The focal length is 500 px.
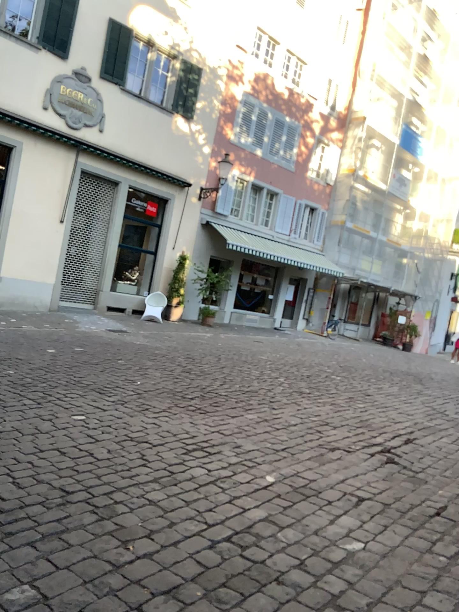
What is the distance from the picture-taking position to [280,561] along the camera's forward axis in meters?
2.33

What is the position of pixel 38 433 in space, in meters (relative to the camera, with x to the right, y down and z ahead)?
(-1.46, 1.02, 3.86)

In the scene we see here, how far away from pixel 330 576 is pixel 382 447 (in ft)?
7.83

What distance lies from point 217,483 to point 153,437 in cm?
98

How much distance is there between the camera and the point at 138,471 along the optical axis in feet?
10.8

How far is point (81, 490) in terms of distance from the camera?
9.51ft

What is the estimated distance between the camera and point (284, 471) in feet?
11.7

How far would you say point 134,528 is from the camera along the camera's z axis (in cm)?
251

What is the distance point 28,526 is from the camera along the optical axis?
2.42m

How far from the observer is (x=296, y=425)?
4.87m

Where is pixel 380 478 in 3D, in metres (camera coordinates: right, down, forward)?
(1.09, 1.29, 3.62)

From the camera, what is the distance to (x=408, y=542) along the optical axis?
2641 mm

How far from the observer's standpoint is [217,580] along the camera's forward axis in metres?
2.14

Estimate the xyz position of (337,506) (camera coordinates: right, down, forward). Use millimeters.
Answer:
(652, 1248, 3018)
